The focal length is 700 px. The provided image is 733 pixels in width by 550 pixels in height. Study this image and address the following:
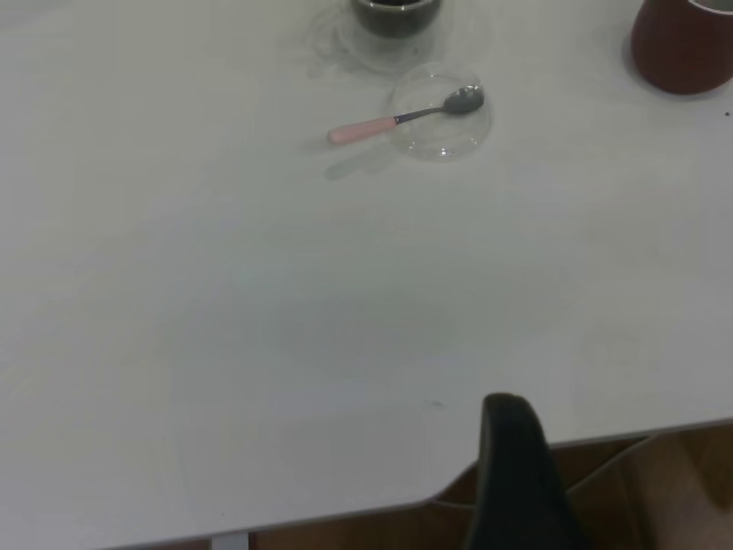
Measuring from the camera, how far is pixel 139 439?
46.5cm

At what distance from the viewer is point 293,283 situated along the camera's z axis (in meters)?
0.511

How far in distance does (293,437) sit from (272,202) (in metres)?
0.184

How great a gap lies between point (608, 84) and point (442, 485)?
0.353 m

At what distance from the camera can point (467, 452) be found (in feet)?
1.499

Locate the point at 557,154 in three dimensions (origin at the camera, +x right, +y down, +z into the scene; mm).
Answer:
(143, -102, 553)

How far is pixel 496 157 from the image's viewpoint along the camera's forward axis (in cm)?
55.3

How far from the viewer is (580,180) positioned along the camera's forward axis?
542 millimetres

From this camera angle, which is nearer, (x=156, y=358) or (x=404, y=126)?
(x=156, y=358)

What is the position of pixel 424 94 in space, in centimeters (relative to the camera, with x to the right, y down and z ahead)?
(4.1, -15.6, 57.9)

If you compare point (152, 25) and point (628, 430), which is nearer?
point (628, 430)

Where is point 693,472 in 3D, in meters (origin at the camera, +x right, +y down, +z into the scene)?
(0.527, 0.313, 1.170)

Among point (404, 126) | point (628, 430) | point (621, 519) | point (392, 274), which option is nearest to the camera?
point (628, 430)

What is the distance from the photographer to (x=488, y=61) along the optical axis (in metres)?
0.594

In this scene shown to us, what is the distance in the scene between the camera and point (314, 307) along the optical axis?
503mm

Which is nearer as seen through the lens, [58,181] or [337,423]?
[337,423]

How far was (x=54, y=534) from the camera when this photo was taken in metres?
0.440

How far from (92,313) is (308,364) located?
0.161 meters

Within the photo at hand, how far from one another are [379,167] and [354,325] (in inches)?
5.33

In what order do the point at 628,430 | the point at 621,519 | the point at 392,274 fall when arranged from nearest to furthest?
1. the point at 628,430
2. the point at 392,274
3. the point at 621,519

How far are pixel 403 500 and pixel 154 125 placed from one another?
35.6cm

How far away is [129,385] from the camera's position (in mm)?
481

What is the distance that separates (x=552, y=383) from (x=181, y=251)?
28.4 centimetres
